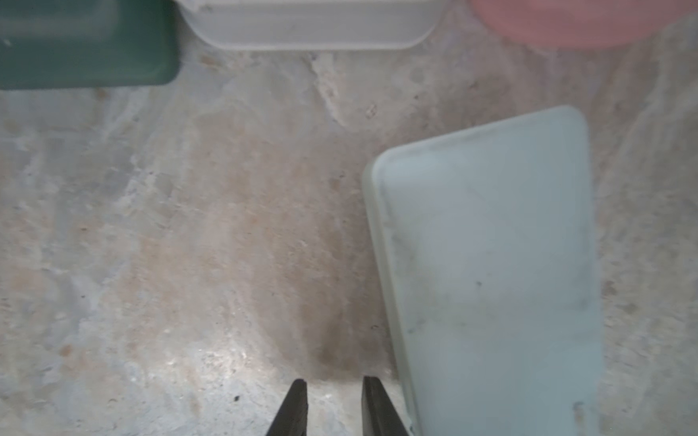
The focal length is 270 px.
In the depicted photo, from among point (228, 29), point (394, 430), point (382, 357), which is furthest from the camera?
point (382, 357)

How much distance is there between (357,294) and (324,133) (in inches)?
2.33

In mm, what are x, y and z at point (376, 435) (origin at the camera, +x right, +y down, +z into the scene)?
(7, 54, 68)

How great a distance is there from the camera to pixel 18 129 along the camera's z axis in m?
0.09

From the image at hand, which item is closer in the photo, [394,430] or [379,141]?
[394,430]

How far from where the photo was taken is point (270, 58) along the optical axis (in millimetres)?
97

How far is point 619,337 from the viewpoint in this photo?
0.387 ft

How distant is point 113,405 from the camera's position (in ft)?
0.33

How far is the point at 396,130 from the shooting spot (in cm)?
10.3

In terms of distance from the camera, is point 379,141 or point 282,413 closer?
point 282,413

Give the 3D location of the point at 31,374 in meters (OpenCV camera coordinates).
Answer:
(-0.130, 0.059, 0.098)

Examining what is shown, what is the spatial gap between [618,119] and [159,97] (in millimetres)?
171

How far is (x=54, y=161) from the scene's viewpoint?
94mm

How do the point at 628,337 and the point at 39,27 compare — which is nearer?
the point at 39,27

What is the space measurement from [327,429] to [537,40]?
0.16 m

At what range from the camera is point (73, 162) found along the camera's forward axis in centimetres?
9.4

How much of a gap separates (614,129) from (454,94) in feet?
0.21

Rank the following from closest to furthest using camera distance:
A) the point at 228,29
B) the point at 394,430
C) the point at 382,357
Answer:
the point at 394,430, the point at 228,29, the point at 382,357

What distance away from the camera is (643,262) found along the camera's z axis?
11.6cm

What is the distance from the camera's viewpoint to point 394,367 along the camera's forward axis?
109 millimetres

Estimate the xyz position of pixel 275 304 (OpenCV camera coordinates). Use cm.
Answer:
(-3.0, 3.3, 10.4)

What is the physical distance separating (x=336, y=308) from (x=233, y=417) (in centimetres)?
6.2

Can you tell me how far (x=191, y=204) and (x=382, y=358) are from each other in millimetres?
95
